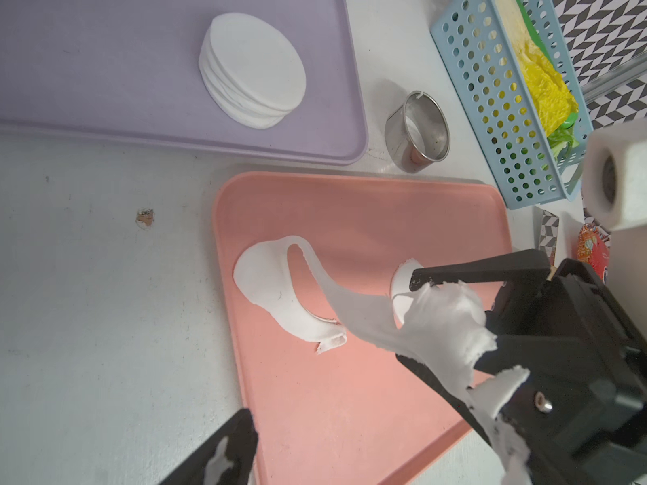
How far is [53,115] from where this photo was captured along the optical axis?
18.8 cm

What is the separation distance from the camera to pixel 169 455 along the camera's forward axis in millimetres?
183

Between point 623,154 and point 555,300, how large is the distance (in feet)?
0.234

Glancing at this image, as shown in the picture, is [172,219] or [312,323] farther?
[312,323]

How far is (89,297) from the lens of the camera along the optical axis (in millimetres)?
181

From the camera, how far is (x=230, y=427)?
0.271 feet

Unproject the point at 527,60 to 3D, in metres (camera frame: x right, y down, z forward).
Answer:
(0.270, -0.226, 0.337)

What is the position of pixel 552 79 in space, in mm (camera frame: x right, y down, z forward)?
(312, -210, 341)

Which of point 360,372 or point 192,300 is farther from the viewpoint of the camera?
point 360,372

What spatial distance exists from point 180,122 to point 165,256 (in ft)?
0.305

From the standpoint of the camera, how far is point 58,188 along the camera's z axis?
0.603 ft

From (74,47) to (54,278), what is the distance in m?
0.136

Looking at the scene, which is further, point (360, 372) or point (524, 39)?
point (524, 39)

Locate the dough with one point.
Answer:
(444,323)

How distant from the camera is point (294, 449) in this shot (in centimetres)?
21.4

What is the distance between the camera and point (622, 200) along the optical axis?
0.270 feet

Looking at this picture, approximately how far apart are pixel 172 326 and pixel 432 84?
40.6cm

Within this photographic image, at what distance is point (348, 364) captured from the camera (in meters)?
0.247
